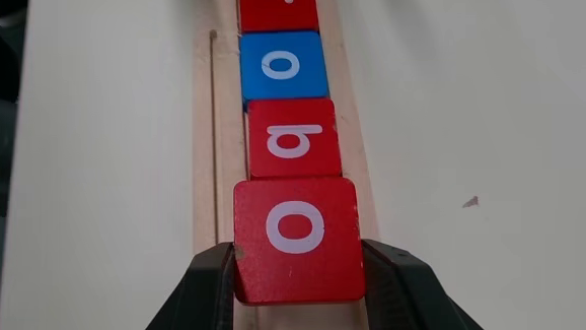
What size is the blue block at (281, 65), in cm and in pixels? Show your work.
Physical size ≈ 2.9 cm
Edge pixels: (241, 69), (324, 62)
Size in the image = √((324 − 241)² + (69 − 62)²) = 83 px
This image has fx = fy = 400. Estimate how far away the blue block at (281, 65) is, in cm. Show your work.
Depth = focal length × physical size / size in the image = 400 × 2.9 / 83 = 14.0 cm
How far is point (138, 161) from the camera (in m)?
0.137
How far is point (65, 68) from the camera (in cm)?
15.1
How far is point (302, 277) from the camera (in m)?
0.093
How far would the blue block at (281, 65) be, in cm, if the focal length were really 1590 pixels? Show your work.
Depth = focal length × physical size / size in the image = 1590 × 2.9 / 83 = 55.6 cm
